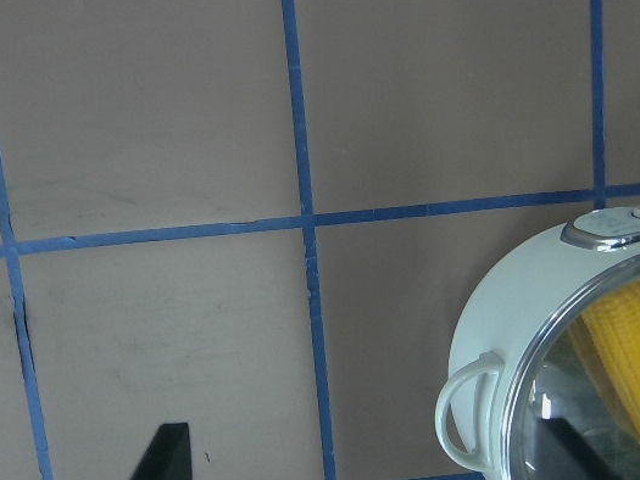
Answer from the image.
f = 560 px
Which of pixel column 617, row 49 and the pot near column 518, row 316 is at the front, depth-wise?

Checking pixel column 617, row 49 against the pot near column 518, row 316, the one with less depth is the pot near column 518, row 316.

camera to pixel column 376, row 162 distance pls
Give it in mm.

The depth at pixel column 376, row 162 is 454 mm.

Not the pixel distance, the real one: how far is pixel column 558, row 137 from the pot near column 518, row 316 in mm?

A string stretched from pixel column 558, row 137 to the pot near column 518, row 316 would measure 174 mm.

